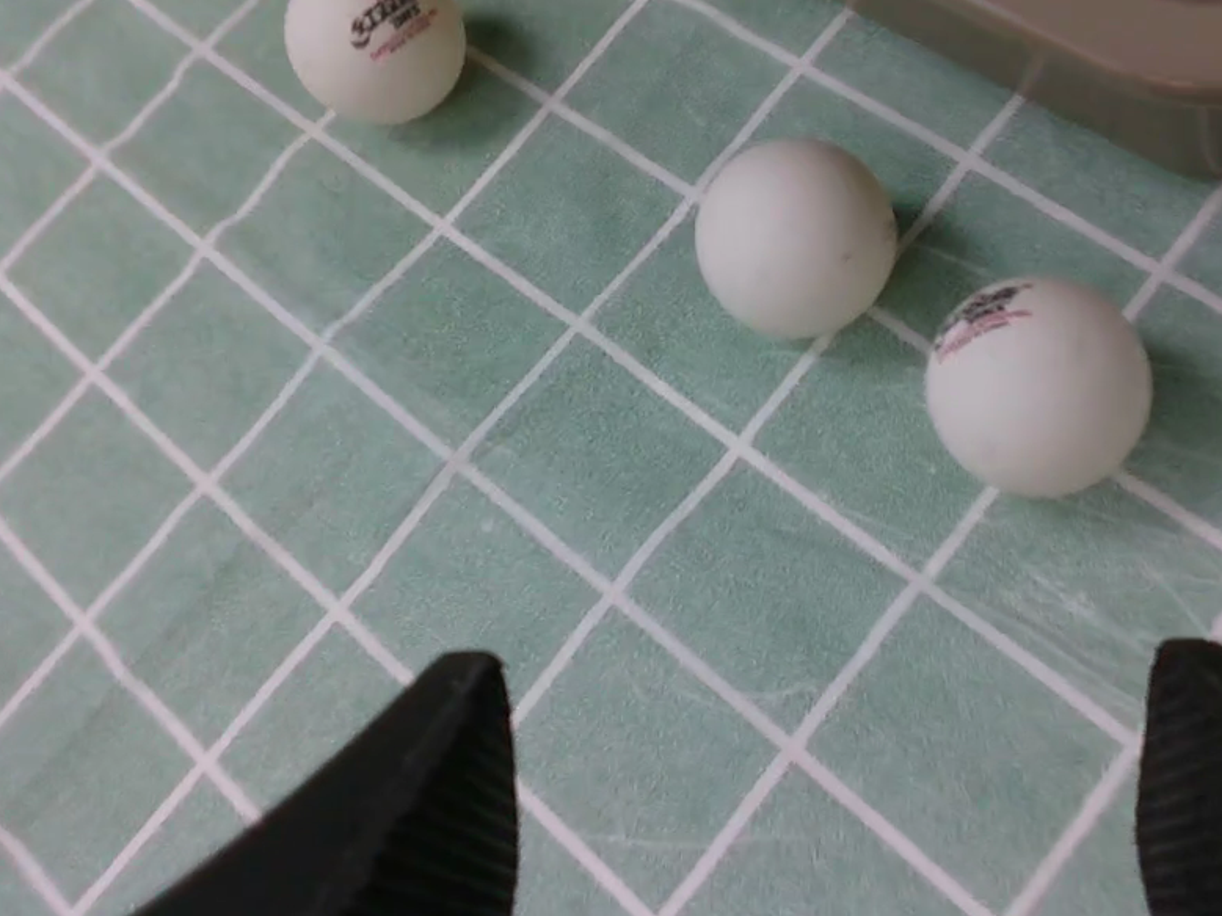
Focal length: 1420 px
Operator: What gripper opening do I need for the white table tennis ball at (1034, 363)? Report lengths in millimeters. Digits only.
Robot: 39
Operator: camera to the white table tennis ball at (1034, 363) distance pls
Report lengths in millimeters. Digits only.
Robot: 240
